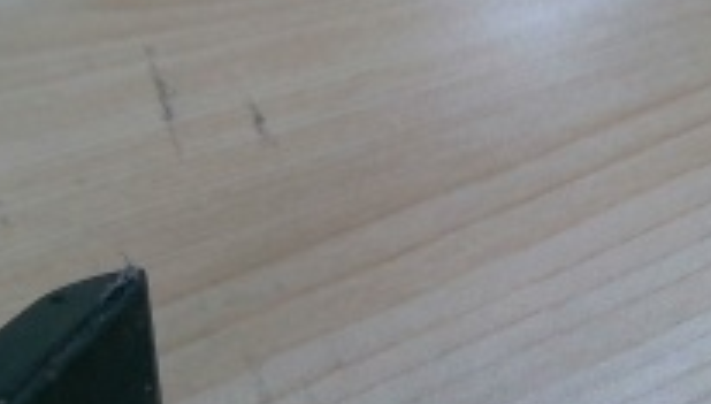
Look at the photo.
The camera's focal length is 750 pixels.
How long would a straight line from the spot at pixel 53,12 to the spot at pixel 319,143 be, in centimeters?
9.4 centimeters

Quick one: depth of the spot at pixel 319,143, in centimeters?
18.8 centimeters

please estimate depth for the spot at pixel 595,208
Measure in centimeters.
17.0 centimeters

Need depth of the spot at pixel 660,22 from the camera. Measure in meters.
0.208 meters

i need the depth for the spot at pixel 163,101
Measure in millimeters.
200 millimeters

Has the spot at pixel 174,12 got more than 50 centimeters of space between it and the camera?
no

